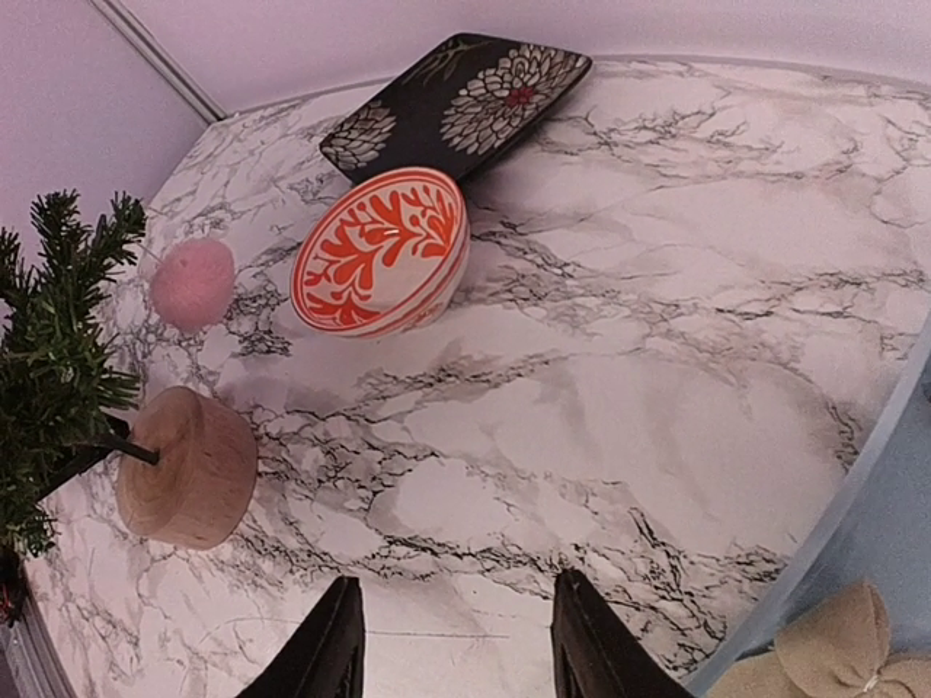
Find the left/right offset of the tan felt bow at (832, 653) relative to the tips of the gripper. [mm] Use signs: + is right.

135

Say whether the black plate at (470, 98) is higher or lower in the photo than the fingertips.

Higher

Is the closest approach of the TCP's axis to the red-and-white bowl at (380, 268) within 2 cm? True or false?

False

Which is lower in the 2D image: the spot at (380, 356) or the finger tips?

The finger tips

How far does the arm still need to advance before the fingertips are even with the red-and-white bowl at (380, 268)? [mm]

251

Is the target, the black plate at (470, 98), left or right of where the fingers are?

right

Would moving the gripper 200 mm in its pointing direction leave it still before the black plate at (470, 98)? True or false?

True

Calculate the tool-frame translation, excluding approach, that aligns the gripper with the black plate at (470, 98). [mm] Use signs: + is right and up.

(16, 106)

